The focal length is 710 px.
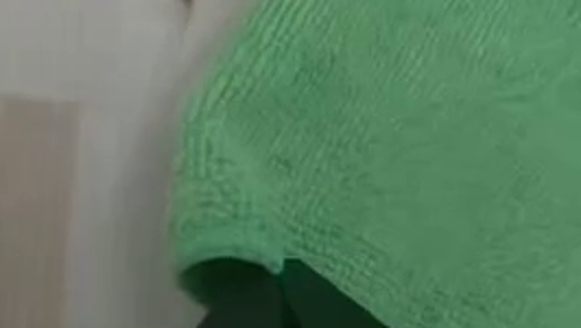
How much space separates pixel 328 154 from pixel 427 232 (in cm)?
2.4

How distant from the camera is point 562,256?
144 millimetres

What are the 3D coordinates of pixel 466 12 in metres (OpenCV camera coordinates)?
(0.035, -0.030, 0.148)

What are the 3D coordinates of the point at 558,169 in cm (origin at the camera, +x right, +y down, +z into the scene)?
(5.2, 0.1, 14.8)

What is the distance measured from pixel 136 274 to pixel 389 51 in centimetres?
6.5

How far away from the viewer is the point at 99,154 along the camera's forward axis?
0.401ft

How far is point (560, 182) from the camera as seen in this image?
14.8 centimetres

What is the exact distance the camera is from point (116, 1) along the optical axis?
12.8cm

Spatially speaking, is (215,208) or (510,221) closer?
(215,208)

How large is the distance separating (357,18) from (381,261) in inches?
1.84

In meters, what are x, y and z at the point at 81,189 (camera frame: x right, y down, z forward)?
(-0.036, 0.004, 0.120)

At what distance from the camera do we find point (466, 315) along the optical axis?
0.441 feet

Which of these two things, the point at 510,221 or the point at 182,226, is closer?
the point at 182,226

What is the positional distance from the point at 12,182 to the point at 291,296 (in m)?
0.056

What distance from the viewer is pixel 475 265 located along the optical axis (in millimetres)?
138

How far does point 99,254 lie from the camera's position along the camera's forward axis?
4.69 inches

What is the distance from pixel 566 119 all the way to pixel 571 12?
0.075 feet

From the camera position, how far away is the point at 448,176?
0.141 m

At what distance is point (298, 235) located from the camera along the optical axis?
0.127 meters
